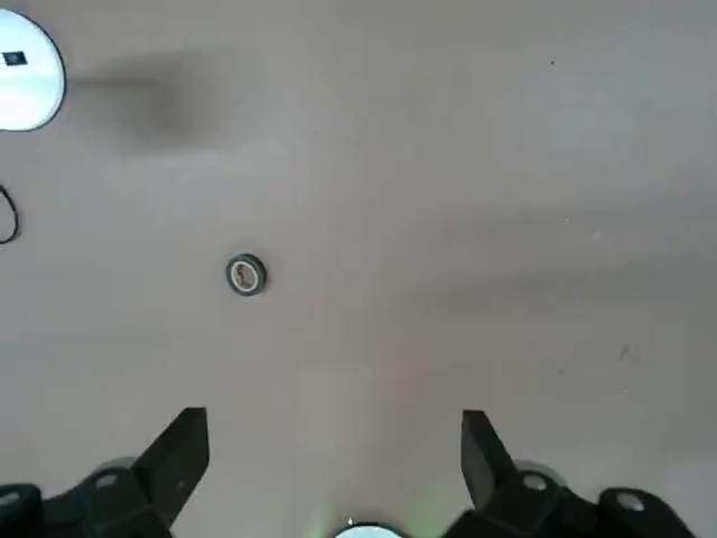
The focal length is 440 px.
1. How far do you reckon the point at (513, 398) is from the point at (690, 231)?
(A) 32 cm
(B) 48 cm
(A) 32 cm
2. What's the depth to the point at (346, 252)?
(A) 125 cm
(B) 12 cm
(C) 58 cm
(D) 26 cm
(C) 58 cm
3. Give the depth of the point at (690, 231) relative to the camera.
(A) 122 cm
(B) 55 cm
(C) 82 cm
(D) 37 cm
(B) 55 cm
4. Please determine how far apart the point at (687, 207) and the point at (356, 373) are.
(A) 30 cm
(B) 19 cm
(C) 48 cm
(C) 48 cm
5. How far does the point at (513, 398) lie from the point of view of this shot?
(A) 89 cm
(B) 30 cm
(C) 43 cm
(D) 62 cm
(D) 62 cm
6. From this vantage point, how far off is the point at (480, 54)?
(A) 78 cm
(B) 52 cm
(B) 52 cm
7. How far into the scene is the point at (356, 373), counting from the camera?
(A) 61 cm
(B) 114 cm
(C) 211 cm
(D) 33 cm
(A) 61 cm
